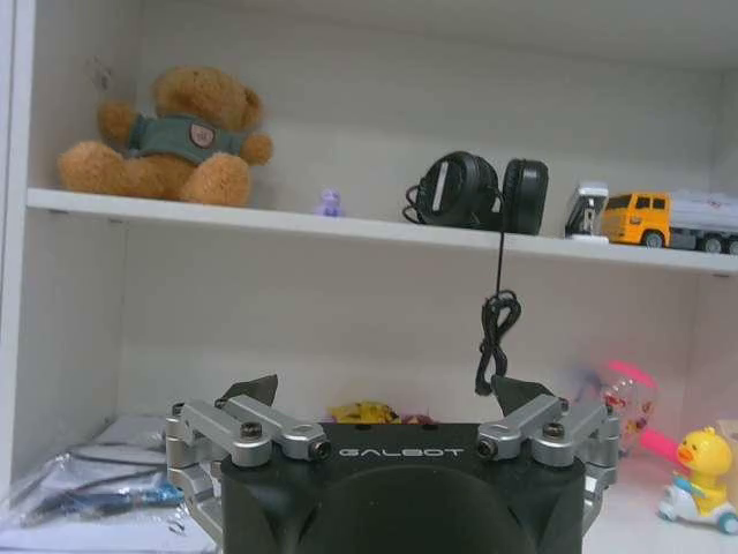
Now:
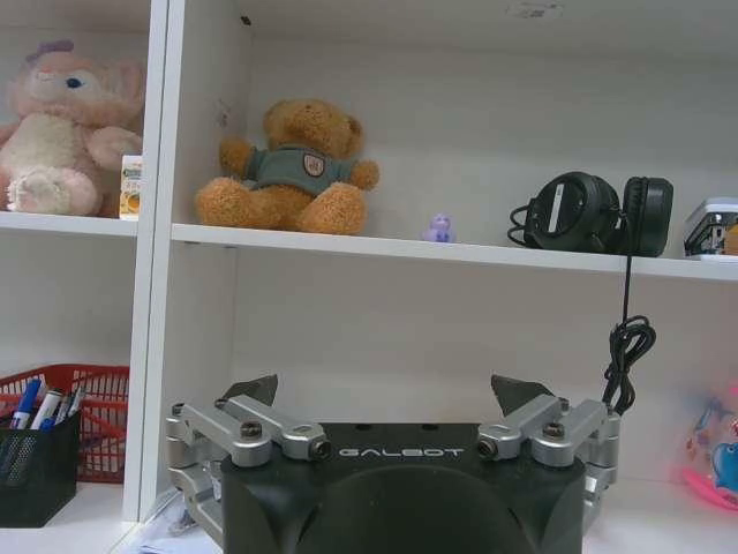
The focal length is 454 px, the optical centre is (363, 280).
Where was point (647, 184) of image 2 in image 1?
[524, 166]
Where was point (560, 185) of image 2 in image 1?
[445, 164]
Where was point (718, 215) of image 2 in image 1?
[591, 198]
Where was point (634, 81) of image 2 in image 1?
[528, 71]
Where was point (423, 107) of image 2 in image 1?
[325, 84]
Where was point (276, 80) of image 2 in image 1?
[169, 45]
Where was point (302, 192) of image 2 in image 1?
[188, 162]
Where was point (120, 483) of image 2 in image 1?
out of view
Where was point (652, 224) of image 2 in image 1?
[527, 204]
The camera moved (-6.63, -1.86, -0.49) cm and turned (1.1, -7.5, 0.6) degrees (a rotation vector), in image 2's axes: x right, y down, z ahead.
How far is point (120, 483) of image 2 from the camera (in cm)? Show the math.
Match in image 1: out of view, so can't triangulate
Estimated depth ~ 59.5 cm
